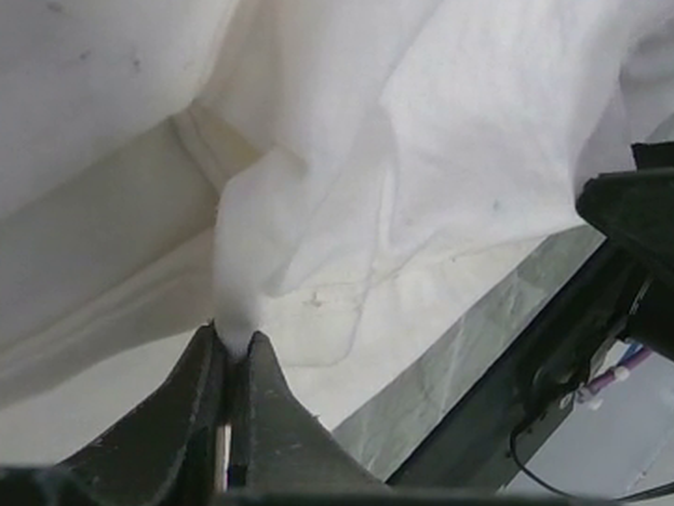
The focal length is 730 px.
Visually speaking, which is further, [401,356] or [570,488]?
[570,488]

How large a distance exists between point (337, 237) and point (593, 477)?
53.8cm

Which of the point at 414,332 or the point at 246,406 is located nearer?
the point at 246,406

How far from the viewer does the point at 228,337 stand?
0.134 metres

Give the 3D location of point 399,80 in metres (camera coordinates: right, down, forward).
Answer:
(0.014, -0.040, 0.170)

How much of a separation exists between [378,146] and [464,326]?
0.446 feet

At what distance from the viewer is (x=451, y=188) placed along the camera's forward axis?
0.619 ft

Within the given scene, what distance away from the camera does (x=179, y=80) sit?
13.0 cm

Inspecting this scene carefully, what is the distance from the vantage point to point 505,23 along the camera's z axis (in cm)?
19.2

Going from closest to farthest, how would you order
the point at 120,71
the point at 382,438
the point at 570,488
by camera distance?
the point at 120,71 → the point at 382,438 → the point at 570,488

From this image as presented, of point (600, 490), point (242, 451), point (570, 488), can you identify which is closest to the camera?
point (242, 451)

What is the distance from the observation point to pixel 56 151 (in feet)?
0.398

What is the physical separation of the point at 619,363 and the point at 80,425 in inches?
15.98

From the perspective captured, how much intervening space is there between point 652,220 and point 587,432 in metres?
0.353

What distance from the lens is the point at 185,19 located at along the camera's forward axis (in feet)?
0.410

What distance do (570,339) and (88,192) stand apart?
286 millimetres

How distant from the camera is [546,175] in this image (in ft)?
0.696

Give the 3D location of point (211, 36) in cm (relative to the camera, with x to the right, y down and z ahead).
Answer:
(-2.3, -3.9, 13.1)

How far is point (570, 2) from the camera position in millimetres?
209

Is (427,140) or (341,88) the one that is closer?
(341,88)

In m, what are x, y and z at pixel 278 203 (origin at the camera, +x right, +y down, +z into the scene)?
(-0.012, -0.010, 0.141)

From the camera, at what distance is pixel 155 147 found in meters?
0.136

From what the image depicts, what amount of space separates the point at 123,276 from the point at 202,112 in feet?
0.125
